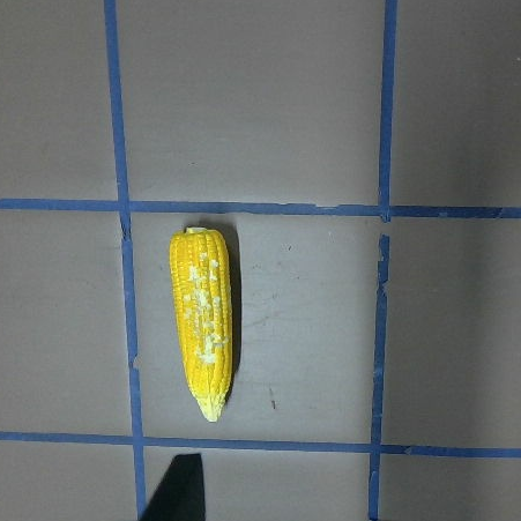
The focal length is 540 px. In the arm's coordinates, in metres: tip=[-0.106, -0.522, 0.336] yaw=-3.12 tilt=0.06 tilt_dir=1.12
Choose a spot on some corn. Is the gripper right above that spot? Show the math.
Corn: at (198, 252)
Going straight down, the gripper lands at: (347, 272)
Gap right in the picture: about -0.125 m
Gap up in the picture: about 0.028 m
Picture right, in the arm's axes = (cos(yaw), sin(yaw)) = (cos(-3.12), sin(-3.12)) = (-1.000, -0.022)
Picture up, in the arm's axes = (-sin(yaw), cos(yaw)) = (0.022, -1.000)
Move = gap right * picture right + gap up * picture up = -0.125 * (-1.000, -0.022) + 0.028 * (0.022, -1.000) = (0.126, -0.025) m
Goal = tip + move = (-0.106, -0.522) + (0.126, -0.025) = (0.020, -0.547) m
Distance to move = sqrt(0.126^2 + (-0.025)^2) = 0.128 m
Lined up (within 0.02 m)? 0.128 >= 0.02, so no
